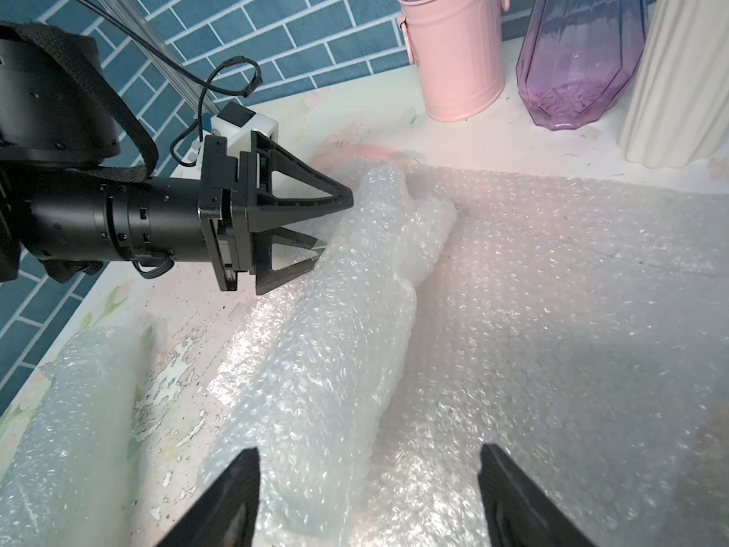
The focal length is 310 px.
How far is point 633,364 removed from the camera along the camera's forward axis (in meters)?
0.187

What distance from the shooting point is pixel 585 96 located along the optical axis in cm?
26.3

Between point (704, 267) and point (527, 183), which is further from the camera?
point (527, 183)

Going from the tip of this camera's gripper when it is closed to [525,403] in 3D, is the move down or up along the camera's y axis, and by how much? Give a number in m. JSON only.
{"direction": "down", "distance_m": 0.025}

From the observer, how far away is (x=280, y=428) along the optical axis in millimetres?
158

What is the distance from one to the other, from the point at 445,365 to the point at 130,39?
2.681ft

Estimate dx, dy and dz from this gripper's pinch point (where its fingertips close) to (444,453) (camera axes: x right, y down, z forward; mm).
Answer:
(53, 58, 107)

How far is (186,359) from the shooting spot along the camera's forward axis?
0.354 metres

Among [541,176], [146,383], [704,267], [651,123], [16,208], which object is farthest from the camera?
[146,383]

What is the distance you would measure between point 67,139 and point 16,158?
0.081ft

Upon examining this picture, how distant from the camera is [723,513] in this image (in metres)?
0.145

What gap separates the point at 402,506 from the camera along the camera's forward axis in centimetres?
19.5

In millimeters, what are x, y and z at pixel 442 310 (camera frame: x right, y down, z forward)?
(64, 29, 252)

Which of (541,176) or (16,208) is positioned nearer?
(16,208)

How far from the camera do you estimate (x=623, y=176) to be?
9.89 inches

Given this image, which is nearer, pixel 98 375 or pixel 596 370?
pixel 596 370

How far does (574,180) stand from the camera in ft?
0.874

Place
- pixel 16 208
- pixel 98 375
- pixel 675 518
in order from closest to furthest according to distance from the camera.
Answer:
pixel 675 518
pixel 16 208
pixel 98 375

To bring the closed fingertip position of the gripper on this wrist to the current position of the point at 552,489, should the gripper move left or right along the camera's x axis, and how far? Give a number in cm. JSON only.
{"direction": "right", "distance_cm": 10.7}

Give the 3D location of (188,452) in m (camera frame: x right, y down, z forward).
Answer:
(-0.169, 0.161, 0.288)

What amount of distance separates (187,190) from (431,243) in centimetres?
17.7

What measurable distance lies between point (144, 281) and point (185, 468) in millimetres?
313

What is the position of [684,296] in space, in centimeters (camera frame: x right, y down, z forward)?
(20.0, 1.4, 19.4)

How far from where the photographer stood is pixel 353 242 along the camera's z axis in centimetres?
21.9

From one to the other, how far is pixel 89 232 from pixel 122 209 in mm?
23

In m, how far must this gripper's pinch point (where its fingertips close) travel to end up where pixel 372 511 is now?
0.143

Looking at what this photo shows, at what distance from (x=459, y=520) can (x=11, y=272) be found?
0.298 meters
